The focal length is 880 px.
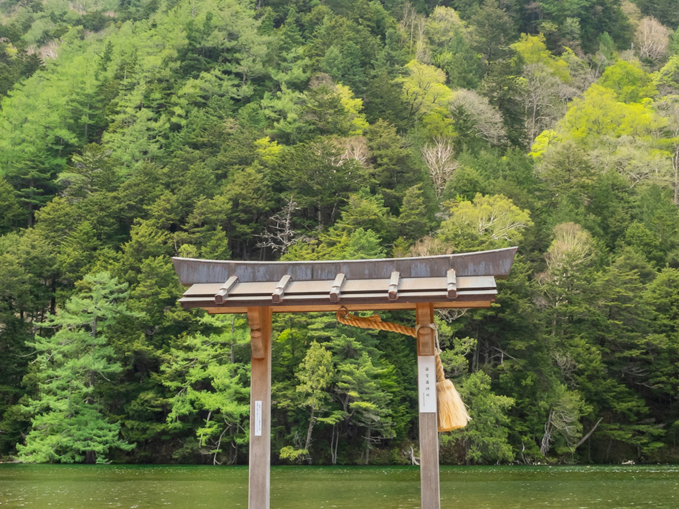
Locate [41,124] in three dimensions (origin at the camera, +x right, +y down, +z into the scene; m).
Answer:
(-19.32, -8.43, 56.12)

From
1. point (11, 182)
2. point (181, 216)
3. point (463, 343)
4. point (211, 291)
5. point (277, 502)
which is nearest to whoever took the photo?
point (211, 291)

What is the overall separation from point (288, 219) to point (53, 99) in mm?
22982

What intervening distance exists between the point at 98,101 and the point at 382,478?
122 feet

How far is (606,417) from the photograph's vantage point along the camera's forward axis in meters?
43.4

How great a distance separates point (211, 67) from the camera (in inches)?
2321

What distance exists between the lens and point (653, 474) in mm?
32856

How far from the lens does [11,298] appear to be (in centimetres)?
4338

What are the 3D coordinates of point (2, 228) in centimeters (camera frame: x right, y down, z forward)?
(-2028, -157, 5247)

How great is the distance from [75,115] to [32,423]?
24.5 m

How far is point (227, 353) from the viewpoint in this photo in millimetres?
38504

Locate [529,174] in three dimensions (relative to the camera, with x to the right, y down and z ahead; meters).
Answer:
(11.68, -4.96, 54.11)

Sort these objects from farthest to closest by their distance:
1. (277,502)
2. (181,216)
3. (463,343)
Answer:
(181,216) → (463,343) → (277,502)

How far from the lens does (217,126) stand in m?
53.2

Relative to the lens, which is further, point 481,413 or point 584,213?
point 584,213

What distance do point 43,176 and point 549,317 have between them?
31.9 m

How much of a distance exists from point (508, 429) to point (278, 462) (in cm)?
1051

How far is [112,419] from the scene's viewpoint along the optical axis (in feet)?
134

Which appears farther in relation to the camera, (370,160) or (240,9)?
(240,9)

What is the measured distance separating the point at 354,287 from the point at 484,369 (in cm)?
3574

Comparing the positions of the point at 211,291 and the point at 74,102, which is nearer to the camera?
the point at 211,291

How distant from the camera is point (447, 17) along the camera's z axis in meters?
74.7

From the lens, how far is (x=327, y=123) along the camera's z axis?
50912mm
